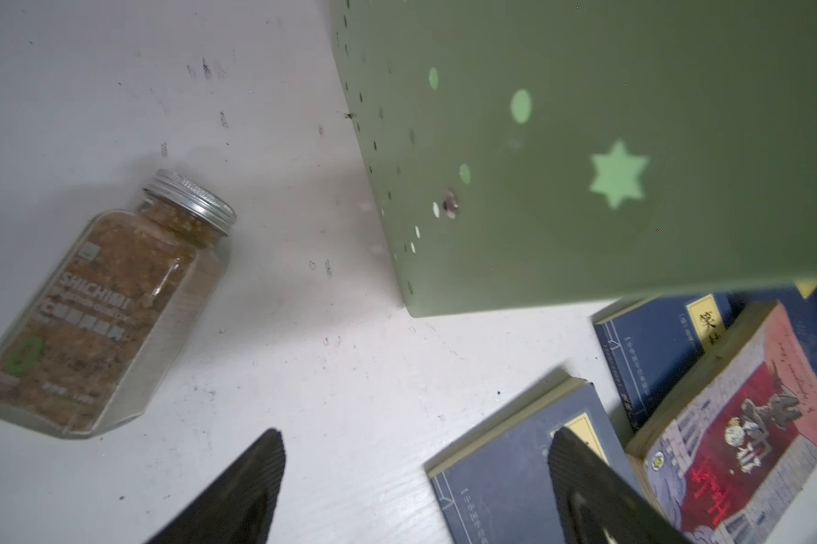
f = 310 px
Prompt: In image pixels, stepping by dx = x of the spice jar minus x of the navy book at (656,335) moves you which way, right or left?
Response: Left

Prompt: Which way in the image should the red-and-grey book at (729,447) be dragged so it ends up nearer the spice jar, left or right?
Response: Left

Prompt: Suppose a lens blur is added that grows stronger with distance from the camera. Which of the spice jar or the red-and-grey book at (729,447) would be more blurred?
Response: The red-and-grey book

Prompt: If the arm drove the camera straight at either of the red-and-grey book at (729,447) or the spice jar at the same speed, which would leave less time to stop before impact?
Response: The spice jar

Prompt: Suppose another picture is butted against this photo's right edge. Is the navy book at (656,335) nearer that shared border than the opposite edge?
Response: Yes

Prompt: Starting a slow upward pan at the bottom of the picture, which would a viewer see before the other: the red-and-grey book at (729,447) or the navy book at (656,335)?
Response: The red-and-grey book

